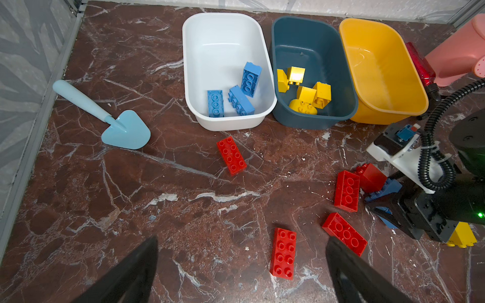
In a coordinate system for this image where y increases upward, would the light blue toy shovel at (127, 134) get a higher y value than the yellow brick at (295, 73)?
no
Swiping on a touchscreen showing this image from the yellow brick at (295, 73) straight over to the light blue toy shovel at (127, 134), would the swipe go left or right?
left
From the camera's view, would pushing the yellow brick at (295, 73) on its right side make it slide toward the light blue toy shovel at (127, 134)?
yes
